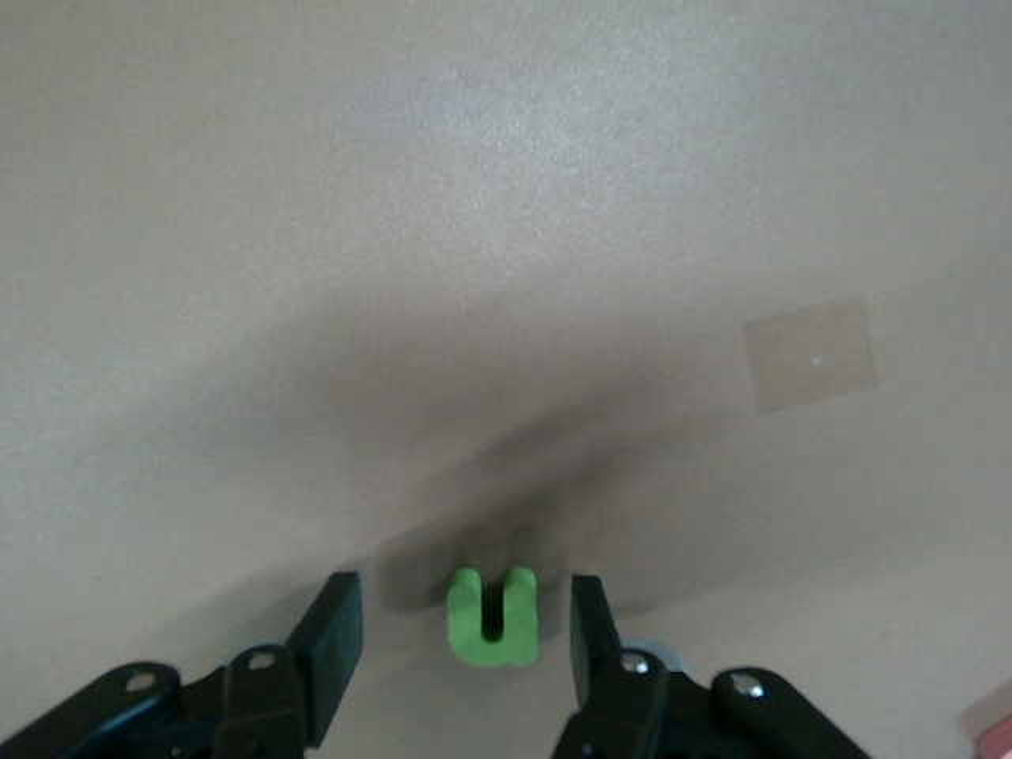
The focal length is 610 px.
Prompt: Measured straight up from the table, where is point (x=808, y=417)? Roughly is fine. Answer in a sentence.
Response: Relative to the table, the height of point (x=808, y=417) is 0 centimetres.

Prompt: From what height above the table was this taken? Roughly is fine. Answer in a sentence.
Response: The camera is 15 centimetres above the table.

